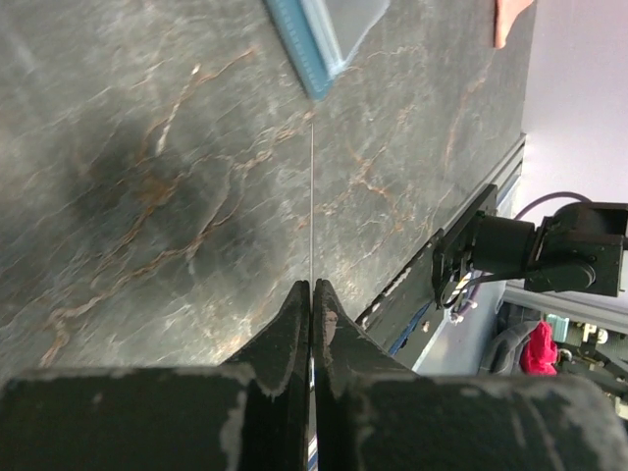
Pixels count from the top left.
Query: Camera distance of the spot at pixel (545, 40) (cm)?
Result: 60.2 cm
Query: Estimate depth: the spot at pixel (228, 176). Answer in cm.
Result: 16.3 cm
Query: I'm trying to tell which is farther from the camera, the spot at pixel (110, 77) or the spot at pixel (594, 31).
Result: The spot at pixel (594, 31)
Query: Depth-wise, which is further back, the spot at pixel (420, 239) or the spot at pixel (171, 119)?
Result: The spot at pixel (420, 239)
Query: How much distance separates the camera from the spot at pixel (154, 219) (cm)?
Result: 14.0 cm
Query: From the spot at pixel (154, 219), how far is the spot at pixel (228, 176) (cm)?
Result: 3.5 cm
